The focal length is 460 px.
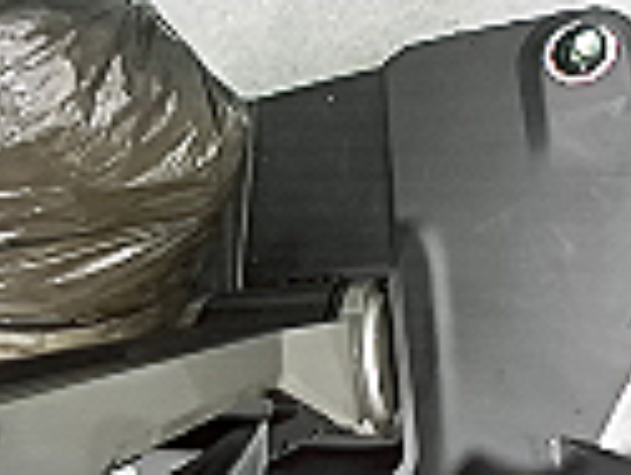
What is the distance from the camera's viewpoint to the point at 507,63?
0.406 metres

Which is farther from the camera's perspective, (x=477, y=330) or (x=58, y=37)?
(x=477, y=330)

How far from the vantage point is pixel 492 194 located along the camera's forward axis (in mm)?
392

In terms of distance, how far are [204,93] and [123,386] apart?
0.223m

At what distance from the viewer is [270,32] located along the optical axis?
0.828m

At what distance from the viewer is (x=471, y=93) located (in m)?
0.415

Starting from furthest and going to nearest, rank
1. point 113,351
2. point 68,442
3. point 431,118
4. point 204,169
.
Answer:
point 431,118 → point 204,169 → point 113,351 → point 68,442

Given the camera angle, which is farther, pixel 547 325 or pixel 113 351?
pixel 547 325

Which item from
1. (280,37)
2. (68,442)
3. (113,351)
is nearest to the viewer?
(68,442)

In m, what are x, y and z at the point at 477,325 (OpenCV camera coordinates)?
(0.137, 0.075, 0.379)

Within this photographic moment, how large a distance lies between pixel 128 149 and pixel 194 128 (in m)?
0.048

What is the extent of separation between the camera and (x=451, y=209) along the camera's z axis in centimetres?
40.3

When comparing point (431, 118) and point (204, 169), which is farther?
point (431, 118)

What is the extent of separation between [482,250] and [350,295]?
13.2 cm

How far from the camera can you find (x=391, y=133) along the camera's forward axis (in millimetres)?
439

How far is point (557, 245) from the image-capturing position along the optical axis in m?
0.367

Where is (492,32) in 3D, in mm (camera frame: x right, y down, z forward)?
(165, -192, 416)

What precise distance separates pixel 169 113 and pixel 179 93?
17mm

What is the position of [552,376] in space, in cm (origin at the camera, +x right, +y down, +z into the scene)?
(19.0, 11.2, 35.4)

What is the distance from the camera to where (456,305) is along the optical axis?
15.21 inches

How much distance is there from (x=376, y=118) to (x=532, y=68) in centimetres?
16.3

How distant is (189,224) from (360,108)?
258mm

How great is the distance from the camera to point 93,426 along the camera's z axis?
158 millimetres
